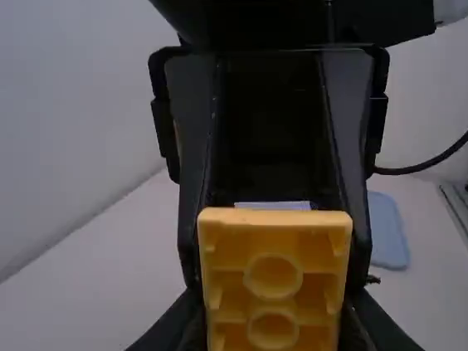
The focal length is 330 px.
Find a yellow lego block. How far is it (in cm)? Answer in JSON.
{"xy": [275, 285], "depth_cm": 7.1}
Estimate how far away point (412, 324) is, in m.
0.440
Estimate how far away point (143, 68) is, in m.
0.642
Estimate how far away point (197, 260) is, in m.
0.075
